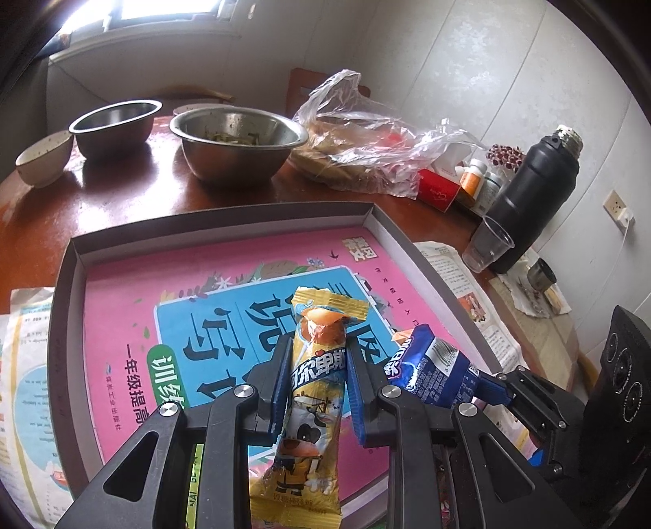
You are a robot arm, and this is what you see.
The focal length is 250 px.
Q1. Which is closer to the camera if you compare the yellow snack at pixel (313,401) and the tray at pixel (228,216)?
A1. Between the yellow snack at pixel (313,401) and the tray at pixel (228,216), the one that comes first in depth is the yellow snack.

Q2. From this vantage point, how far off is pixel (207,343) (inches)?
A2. The camera sees pixel (207,343) at a depth of 5.7 inches.

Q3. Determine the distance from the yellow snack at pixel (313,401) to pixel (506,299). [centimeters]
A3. Measured in 3D, the distance from the yellow snack at pixel (313,401) to pixel (506,299) is 38.3 centimeters.

